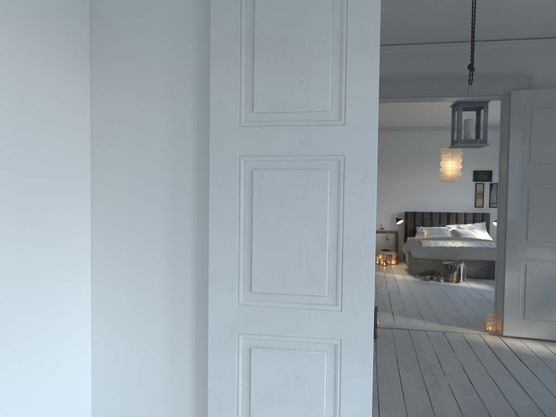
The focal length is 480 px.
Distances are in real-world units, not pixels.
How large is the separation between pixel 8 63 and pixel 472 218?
957 cm

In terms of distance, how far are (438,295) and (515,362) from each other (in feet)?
8.95

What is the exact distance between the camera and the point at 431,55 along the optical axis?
4.71 metres

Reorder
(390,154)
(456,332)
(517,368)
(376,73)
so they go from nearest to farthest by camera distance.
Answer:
1. (376,73)
2. (517,368)
3. (456,332)
4. (390,154)

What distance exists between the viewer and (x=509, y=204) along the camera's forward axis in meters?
4.57

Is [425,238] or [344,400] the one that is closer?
[344,400]

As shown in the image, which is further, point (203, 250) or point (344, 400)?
point (203, 250)

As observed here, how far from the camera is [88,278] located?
6.97 ft

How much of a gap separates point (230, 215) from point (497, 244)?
3.86 meters

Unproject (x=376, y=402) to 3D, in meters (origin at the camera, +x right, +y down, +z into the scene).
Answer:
(0.64, 1.20, 3.11)

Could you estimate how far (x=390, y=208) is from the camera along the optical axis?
33.8 feet

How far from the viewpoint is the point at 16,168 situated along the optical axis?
66.1 inches

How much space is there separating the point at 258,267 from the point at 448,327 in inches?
143

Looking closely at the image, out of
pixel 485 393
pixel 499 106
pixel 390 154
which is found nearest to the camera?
pixel 485 393

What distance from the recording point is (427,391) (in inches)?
130

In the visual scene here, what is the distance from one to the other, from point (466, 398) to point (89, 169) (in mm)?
2744

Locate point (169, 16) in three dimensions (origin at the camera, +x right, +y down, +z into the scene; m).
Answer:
(-0.46, -0.85, 2.03)

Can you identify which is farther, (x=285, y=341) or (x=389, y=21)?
(x=389, y=21)

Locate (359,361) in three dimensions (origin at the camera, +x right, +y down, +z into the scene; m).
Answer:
(0.31, 0.56, 1.87)

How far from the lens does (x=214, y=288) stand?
1.96 metres

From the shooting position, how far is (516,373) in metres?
3.68

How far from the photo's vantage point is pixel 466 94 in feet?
15.2

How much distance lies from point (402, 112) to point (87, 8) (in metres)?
7.01
